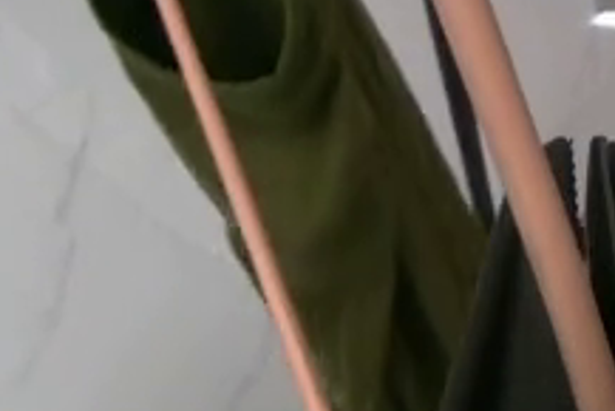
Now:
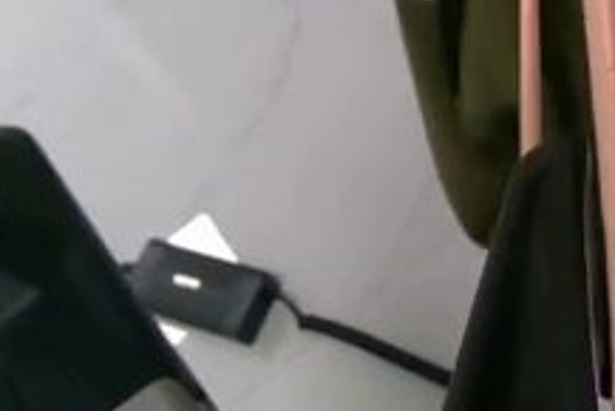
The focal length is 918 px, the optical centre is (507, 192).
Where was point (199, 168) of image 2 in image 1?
out of view
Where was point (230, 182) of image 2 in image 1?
out of view
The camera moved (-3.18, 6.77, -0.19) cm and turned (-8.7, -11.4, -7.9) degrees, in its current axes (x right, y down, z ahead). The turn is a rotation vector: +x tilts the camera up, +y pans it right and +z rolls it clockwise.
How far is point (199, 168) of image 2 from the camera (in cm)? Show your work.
In image 1: out of view, so can't triangulate
Estimated depth ≈ 142.0 cm
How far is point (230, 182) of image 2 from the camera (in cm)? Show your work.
In image 1: out of view, so can't triangulate
Estimated depth ≈ 139.7 cm
